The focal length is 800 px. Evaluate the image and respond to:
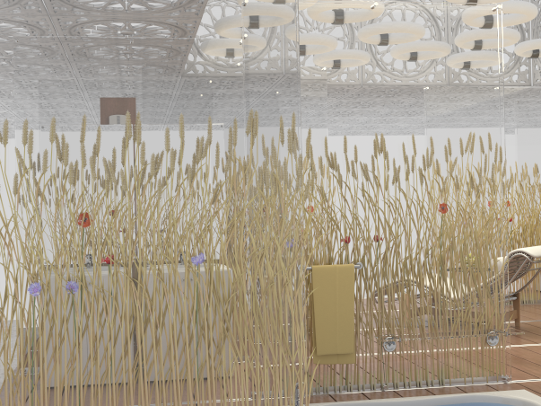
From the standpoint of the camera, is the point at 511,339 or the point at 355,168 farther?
the point at 511,339

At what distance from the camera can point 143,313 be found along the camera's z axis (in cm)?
381

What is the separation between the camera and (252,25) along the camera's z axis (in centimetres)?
391

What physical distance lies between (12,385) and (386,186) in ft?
8.95

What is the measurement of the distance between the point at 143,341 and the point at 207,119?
3.66 feet

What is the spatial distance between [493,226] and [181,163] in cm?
255

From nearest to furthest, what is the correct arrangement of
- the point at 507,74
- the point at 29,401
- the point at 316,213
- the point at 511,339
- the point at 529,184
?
the point at 29,401, the point at 316,213, the point at 511,339, the point at 529,184, the point at 507,74

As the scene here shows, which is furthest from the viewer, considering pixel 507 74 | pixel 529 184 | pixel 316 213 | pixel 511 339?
pixel 507 74

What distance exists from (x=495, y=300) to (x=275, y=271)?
2.17 meters

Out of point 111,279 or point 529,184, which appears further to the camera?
point 529,184

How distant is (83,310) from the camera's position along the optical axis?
3765 millimetres

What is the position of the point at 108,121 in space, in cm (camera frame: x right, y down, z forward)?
(-77, -39, 379)

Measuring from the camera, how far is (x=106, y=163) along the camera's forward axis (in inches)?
149

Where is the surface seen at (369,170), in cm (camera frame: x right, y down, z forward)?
(66, -22, 530)

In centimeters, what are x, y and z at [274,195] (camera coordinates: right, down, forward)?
(2, -4, 392)

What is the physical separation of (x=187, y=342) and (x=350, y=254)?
1.74 metres

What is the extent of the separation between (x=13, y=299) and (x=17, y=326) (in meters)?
0.13

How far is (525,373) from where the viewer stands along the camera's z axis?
5.77 meters

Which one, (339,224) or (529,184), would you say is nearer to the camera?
(339,224)

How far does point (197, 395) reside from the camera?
3.85 meters

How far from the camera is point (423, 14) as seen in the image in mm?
5372

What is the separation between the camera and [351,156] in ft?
17.3

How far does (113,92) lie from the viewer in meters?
3.79
